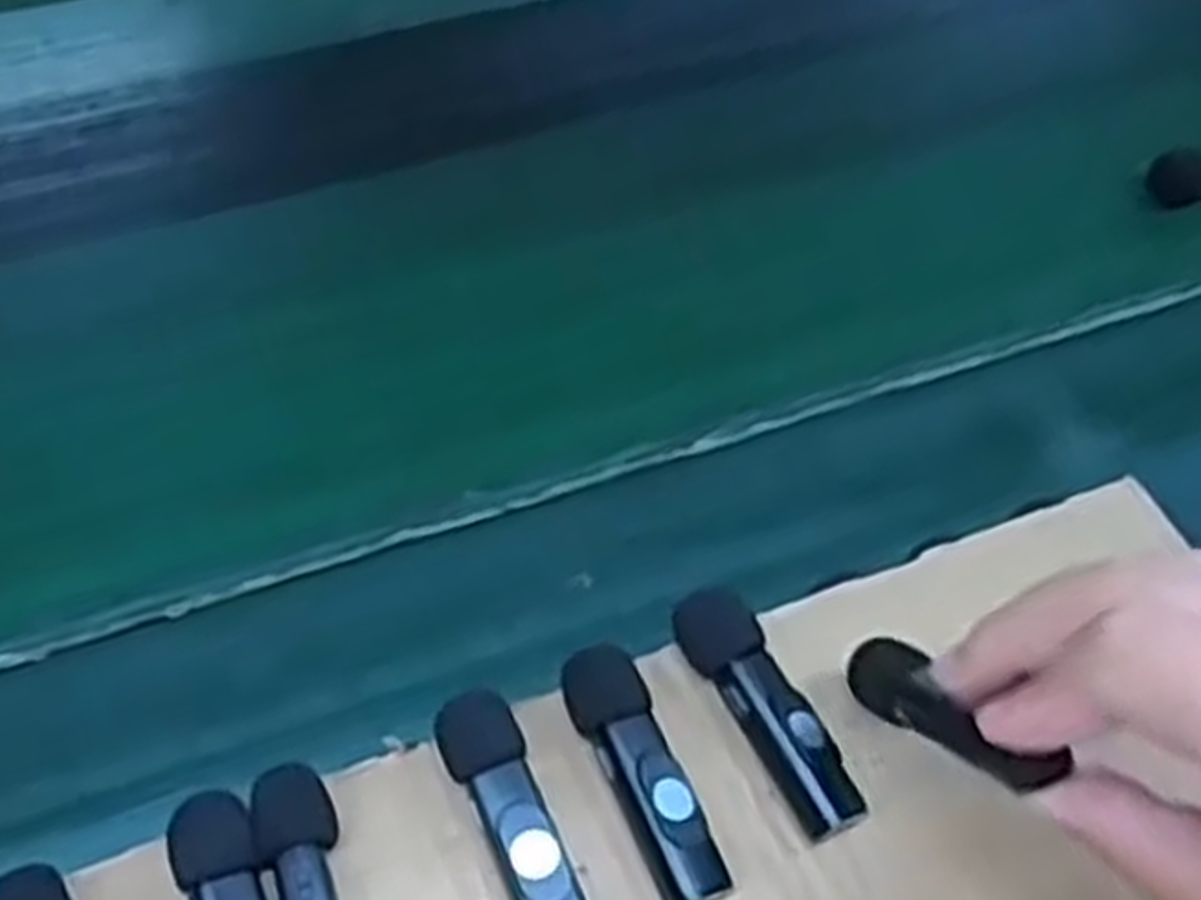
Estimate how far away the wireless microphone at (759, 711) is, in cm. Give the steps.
Opposite edges: (692, 592), (842, 829)
Real size across the view ≈ 7.0 cm
Size in the image = √((842 - 692)² + (829 - 592)²) = 280 px
Focal length ≈ 1420 px
Depth = focal length · real size / size in the image = 1420 · 7.0 / 280 = 35.5 cm
